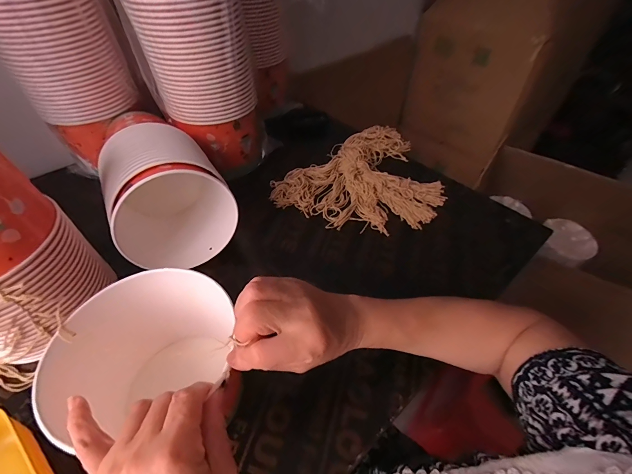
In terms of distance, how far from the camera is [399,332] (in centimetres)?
31.4

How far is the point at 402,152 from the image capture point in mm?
706

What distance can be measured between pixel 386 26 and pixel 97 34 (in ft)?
3.140

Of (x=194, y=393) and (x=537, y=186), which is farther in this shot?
(x=537, y=186)

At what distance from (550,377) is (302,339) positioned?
0.214 meters

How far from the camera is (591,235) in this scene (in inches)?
39.90

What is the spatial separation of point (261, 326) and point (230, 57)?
45.2 cm

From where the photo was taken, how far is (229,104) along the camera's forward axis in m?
0.550

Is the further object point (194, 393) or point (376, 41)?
point (376, 41)

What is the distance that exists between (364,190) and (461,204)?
0.183m

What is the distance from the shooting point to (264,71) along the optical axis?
30.44 inches

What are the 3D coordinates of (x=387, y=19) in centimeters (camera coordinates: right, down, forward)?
(24.8, -75.7, 109.0)

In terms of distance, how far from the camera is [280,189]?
2.029 ft

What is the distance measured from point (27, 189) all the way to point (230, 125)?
1.045ft

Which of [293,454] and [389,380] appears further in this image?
[389,380]

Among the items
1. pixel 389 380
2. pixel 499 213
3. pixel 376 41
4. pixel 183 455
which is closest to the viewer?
pixel 183 455

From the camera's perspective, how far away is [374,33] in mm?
1173

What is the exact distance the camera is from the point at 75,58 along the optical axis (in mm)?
494

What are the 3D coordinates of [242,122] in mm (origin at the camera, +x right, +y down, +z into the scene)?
(-142, -220, 599)

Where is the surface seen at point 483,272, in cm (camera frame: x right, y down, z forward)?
(27.5, 5.8, 51.3)

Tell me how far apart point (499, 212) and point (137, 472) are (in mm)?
625

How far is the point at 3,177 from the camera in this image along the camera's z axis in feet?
1.046

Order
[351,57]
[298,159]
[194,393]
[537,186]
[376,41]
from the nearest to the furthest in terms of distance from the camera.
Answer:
[194,393] < [298,159] < [537,186] < [376,41] < [351,57]
